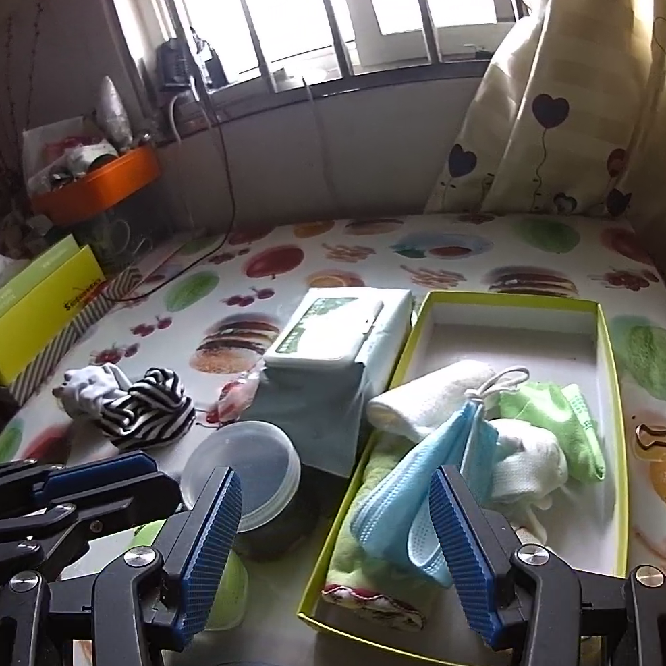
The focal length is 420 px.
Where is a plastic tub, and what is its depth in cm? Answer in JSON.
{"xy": [279, 519], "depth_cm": 21.7}
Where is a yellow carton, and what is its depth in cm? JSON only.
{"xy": [46, 309], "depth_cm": 56.0}
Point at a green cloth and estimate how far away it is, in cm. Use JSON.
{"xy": [560, 409], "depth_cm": 22.9}
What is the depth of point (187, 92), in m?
0.632
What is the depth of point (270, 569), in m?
0.232
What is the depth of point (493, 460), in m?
0.196
